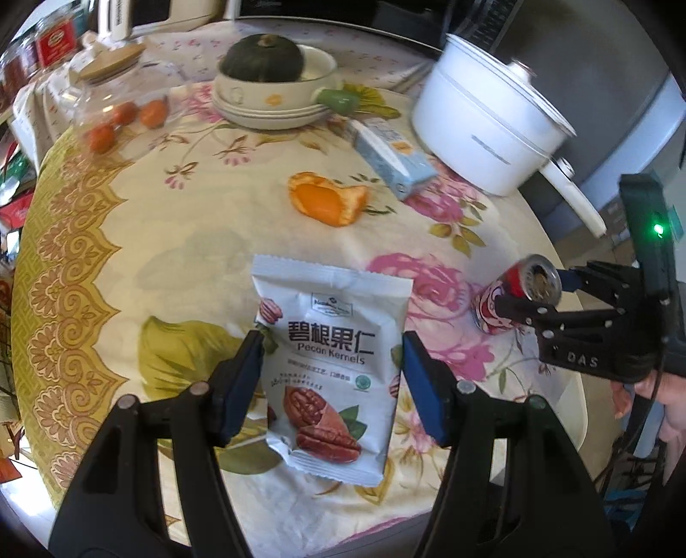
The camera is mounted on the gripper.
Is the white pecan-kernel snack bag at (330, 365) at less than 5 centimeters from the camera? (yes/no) No
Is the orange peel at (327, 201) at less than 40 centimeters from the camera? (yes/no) Yes
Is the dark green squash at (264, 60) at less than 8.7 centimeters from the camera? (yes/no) No
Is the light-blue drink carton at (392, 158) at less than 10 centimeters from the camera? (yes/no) No
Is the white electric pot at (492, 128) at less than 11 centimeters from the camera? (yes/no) No
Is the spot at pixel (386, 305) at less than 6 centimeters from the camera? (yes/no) No
